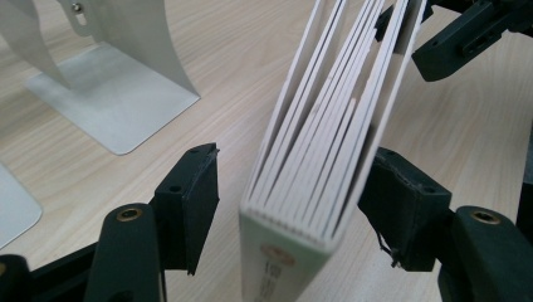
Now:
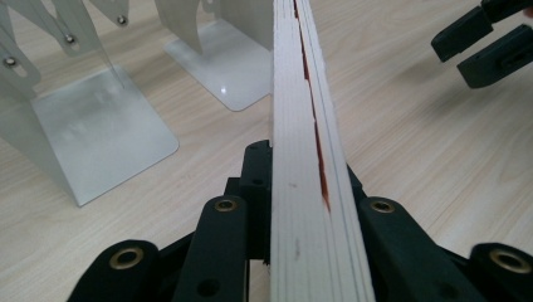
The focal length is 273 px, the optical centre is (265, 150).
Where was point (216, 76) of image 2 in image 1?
[97, 112]
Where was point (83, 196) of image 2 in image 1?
out of view
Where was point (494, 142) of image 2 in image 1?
[405, 147]
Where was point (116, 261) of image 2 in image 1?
on the gripper
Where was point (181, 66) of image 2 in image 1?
[49, 105]
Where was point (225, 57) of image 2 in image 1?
[109, 88]
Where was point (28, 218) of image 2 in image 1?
out of view
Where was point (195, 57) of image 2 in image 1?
[69, 92]
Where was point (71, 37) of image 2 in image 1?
out of view
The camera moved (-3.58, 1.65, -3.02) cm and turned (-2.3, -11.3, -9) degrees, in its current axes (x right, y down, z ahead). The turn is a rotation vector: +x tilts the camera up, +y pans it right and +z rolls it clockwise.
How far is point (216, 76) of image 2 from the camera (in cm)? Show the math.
In image 1: (97, 112)
Lens distortion: small
With the camera's turn undone = (97, 112) rotated by (2.3, 11.3, 9) degrees = (171, 85)
Shift in x = 171 - 216 = -45 px
Pixels from centre = 171 - 265 = -94 px
Depth = (focal length × move right - pixels from centre × move ahead) / shift = (273 × (-3.58) - (-94) × (-3.02)) / (-45) = (-977.34 - 283.88) / (-45) = -1261.22 / (-45) = 28.0 cm
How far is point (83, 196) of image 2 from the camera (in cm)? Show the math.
In image 1: out of view, so can't triangulate
Estimated depth ≈ 19.4 cm
